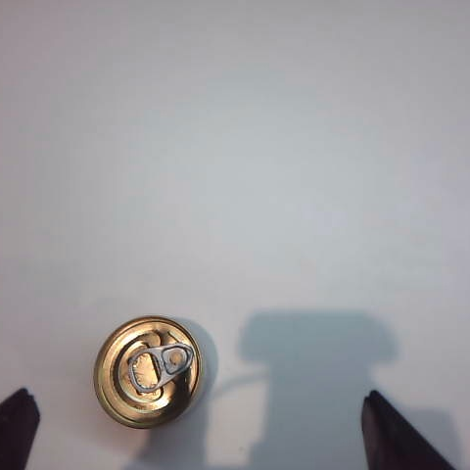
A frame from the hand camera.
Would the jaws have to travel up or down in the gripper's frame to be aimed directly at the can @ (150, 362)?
It's down in the gripper's frame.

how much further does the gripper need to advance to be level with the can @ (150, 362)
The can @ (150, 362): 9.4cm.

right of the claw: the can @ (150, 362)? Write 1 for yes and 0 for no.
0

